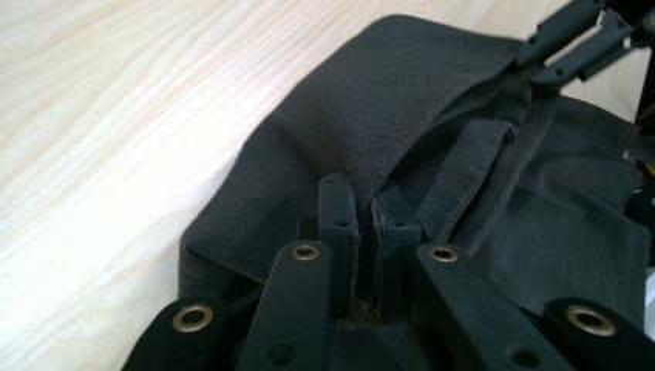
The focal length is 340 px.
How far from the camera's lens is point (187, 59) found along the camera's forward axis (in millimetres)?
254

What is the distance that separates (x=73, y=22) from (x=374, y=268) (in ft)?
0.961

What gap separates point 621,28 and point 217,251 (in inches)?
10.07

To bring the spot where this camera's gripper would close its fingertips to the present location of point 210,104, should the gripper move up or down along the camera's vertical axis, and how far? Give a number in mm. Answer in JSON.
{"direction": "up", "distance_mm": 54}

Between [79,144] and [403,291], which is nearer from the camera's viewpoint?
[403,291]

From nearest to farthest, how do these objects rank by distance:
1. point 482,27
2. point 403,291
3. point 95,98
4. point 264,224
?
1. point 403,291
2. point 264,224
3. point 95,98
4. point 482,27

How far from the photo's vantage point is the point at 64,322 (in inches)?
6.64

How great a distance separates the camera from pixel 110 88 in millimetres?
230

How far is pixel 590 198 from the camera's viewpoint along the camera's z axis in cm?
23.6

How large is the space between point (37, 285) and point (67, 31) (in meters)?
0.182

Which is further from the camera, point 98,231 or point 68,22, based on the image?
point 68,22

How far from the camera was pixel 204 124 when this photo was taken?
23.4 centimetres

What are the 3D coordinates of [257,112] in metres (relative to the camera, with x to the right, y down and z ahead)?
(-0.052, -0.054, 0.247)

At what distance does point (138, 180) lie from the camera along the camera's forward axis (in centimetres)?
20.7

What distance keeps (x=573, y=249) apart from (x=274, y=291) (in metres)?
0.243

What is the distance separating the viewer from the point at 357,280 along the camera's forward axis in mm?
94

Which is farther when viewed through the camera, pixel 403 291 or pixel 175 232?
pixel 175 232

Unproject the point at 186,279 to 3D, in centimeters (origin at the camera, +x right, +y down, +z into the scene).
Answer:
(-7.3, 4.8, 17.3)

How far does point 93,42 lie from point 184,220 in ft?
0.513

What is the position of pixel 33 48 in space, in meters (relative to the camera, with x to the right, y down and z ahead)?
(-0.203, -0.095, 0.230)

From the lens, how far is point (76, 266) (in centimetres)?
18.0

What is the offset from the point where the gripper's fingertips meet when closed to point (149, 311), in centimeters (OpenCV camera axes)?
(-10.1, 7.2, 7.1)

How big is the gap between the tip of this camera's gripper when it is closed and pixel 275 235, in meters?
0.064

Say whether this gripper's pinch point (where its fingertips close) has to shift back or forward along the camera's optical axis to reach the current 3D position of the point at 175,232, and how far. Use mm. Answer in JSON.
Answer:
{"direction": "forward", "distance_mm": 91}

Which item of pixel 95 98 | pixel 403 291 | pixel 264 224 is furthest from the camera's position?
pixel 95 98

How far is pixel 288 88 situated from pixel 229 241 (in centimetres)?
14.4

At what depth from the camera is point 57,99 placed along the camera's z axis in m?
0.218
